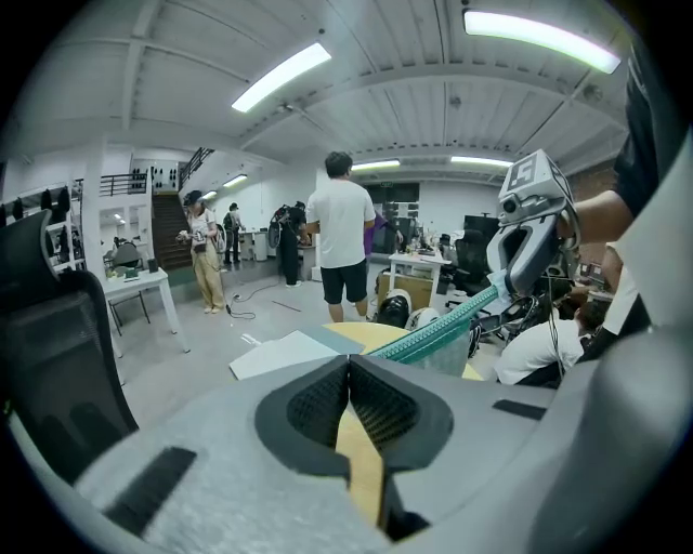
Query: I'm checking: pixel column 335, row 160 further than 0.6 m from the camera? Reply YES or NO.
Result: YES
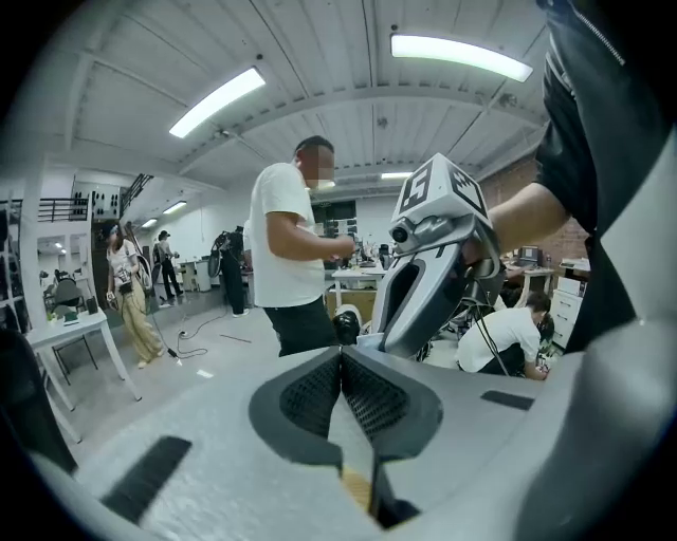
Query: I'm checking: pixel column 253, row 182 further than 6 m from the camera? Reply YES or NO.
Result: NO
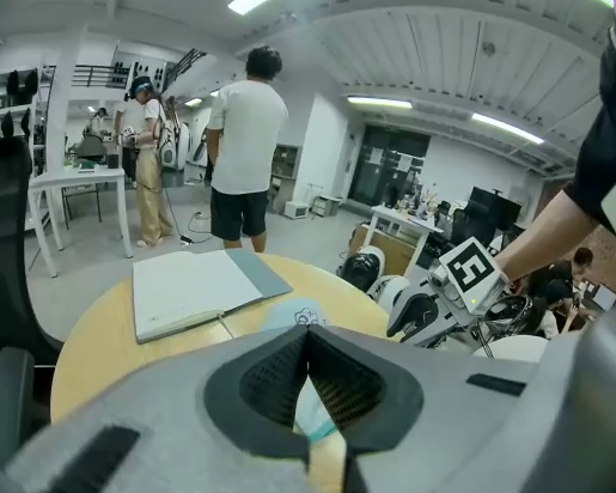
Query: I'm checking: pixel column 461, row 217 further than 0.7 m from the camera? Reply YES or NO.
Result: YES
